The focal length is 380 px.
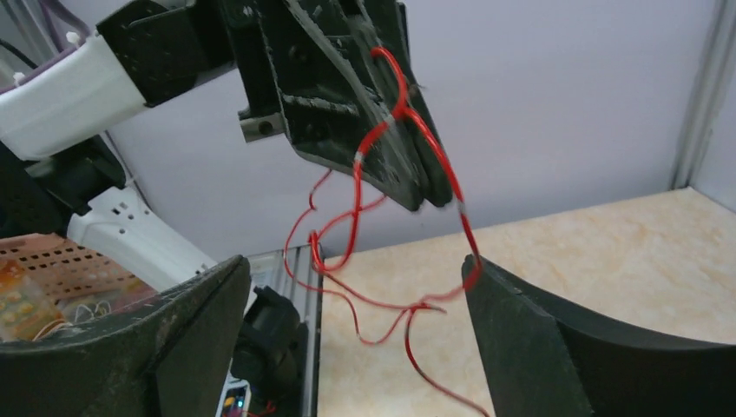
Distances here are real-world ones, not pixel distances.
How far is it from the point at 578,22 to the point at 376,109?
25.31 inches

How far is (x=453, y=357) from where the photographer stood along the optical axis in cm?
49.6

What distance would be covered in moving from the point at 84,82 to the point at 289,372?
37.8 cm

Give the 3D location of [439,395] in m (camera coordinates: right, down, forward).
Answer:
(0.087, 0.225, 0.456)

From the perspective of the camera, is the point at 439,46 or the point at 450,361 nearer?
the point at 450,361

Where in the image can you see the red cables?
(383, 226)

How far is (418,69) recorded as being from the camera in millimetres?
610

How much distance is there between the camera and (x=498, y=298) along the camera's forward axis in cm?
11.1

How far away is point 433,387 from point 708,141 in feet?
2.20

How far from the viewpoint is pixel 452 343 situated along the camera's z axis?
51.5 cm

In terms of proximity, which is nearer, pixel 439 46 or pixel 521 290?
pixel 521 290

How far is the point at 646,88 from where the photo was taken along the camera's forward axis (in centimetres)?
64.6

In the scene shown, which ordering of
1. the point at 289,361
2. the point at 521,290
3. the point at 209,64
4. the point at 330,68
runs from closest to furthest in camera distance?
the point at 521,290
the point at 330,68
the point at 209,64
the point at 289,361

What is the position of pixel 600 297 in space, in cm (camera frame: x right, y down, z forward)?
(33.0, 12.3, 52.9)

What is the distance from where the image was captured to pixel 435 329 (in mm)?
539

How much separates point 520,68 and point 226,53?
531 millimetres

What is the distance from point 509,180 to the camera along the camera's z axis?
2.362 feet

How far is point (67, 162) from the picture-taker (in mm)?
359
